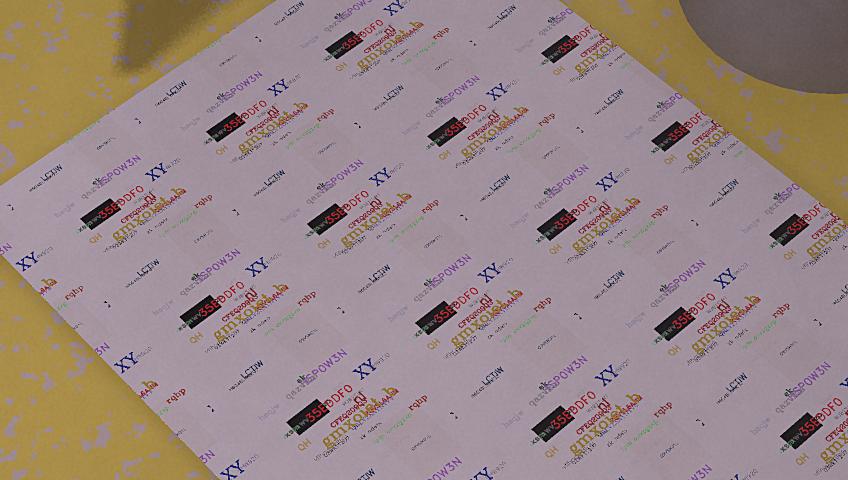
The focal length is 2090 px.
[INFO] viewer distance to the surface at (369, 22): 741 mm
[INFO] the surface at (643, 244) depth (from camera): 681 mm
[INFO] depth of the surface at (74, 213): 696 mm
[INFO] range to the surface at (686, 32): 737 mm
